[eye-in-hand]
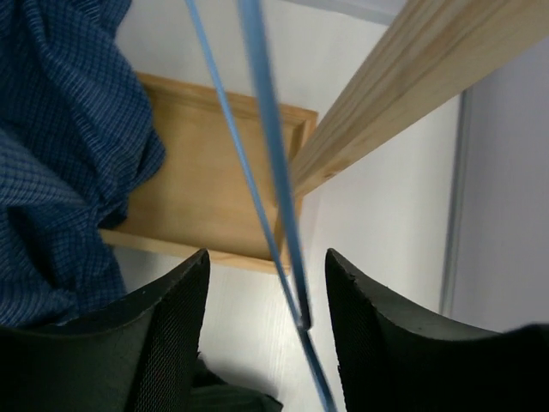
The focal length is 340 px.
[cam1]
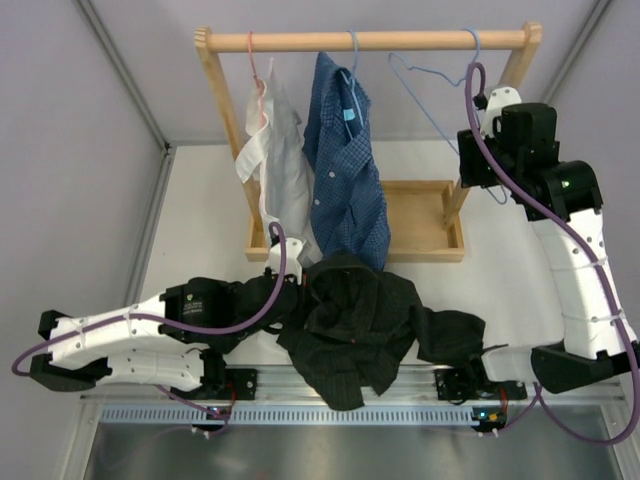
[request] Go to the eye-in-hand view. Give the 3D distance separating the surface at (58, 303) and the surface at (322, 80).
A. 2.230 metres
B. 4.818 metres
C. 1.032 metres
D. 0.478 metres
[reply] D. 0.478 metres
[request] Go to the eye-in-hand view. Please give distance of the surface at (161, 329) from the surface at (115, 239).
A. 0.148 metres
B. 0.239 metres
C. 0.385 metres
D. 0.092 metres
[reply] C. 0.385 metres
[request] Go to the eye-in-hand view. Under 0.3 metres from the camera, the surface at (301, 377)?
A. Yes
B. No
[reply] B. No
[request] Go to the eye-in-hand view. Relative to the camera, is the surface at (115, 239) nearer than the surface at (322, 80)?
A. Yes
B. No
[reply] A. Yes
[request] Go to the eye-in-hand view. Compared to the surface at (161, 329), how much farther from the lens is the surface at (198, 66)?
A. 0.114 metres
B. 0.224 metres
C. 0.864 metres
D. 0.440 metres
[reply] D. 0.440 metres
